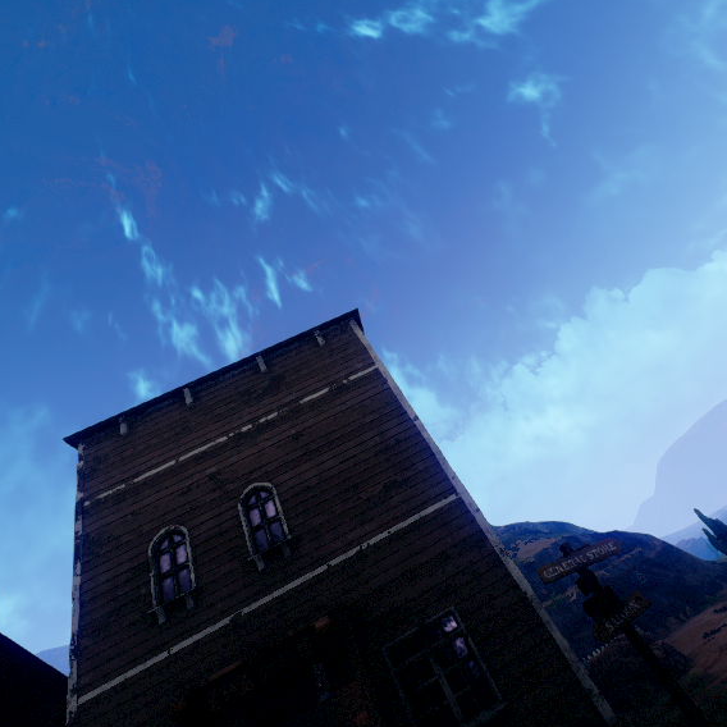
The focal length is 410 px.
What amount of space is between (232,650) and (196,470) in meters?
3.99

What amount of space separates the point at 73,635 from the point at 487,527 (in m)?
8.20

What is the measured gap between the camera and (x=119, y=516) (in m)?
9.46

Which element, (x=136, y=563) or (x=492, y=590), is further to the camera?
(x=136, y=563)

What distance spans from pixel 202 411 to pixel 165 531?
3124mm

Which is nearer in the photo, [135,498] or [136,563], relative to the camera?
[136,563]

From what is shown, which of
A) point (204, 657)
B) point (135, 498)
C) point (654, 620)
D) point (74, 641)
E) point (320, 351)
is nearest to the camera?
point (204, 657)

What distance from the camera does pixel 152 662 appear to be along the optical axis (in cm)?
741

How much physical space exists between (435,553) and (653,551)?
26012 mm

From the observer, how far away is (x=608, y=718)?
5.72 meters

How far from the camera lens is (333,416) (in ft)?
33.2

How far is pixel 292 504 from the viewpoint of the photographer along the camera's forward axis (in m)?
8.83

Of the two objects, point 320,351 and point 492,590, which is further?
point 320,351

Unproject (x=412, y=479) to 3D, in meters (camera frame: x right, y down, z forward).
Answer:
(1.07, 2.51, 8.68)

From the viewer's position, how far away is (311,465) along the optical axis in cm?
935

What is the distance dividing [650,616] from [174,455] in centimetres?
2330

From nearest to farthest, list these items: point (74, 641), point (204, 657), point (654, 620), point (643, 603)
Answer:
point (643, 603) < point (204, 657) < point (74, 641) < point (654, 620)

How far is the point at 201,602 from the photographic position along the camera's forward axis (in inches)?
312

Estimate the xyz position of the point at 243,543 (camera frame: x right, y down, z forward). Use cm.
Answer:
(-246, 376, 851)

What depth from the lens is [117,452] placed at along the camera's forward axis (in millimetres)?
10674

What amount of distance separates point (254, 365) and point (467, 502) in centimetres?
691

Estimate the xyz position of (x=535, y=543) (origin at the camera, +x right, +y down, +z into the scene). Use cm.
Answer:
(1400, 1469, 3238)

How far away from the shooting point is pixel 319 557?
8011 millimetres
